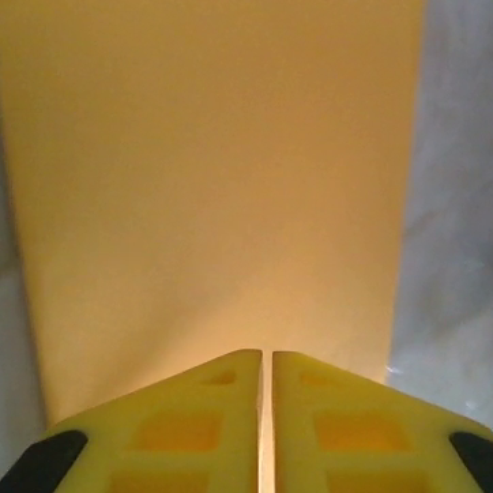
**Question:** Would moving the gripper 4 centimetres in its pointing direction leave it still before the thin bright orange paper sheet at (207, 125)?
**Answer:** No

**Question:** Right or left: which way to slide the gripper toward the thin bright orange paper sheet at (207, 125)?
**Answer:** Left

